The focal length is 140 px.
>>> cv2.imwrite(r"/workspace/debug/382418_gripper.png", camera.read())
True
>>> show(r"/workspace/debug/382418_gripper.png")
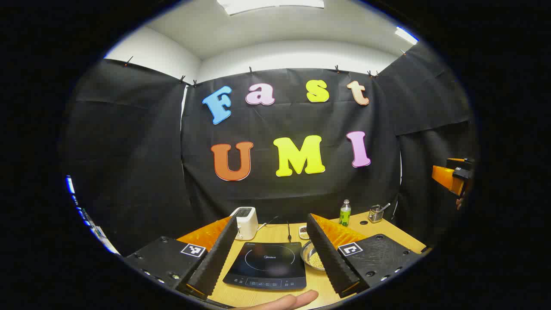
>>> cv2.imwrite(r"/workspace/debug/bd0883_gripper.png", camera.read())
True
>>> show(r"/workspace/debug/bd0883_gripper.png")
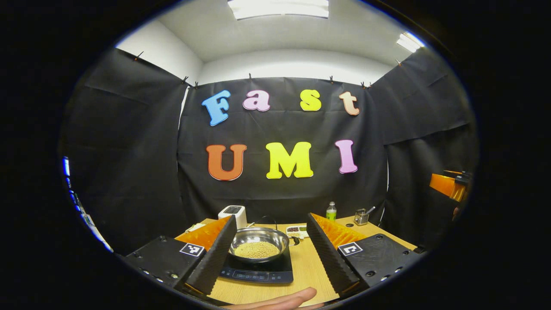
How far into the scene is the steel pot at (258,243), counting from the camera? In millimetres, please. ~501 mm
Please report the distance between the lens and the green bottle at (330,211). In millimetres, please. ~658 mm
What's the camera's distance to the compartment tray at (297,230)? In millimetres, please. ~688 mm
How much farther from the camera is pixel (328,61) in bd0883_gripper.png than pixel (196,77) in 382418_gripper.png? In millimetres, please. 326 mm
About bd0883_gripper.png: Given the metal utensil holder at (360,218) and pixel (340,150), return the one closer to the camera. the metal utensil holder at (360,218)
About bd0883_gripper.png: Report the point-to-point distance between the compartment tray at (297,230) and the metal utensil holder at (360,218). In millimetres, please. ~397 mm
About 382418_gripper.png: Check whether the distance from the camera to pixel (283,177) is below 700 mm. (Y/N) N
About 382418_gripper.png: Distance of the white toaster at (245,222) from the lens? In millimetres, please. ~590 mm
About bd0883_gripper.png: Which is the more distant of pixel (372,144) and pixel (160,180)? pixel (372,144)
